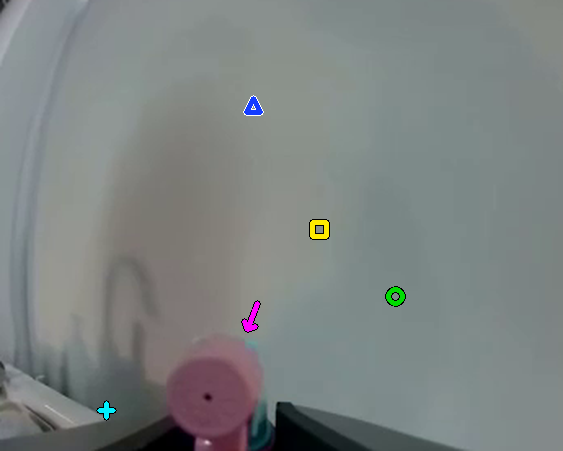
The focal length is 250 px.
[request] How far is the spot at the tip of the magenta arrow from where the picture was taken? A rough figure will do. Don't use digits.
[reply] two hundred eighty-three millimetres
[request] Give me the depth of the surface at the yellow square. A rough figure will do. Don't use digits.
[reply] two hundred ninety millimetres
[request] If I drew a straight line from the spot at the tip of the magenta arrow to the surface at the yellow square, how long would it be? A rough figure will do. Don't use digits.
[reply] one hundred fifty millimetres
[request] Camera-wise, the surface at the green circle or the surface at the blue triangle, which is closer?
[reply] the surface at the green circle
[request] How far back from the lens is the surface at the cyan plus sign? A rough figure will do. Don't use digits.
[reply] two hundred ninety-nine millimetres
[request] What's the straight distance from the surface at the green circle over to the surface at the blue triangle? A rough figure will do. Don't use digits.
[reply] three hundred four millimetres
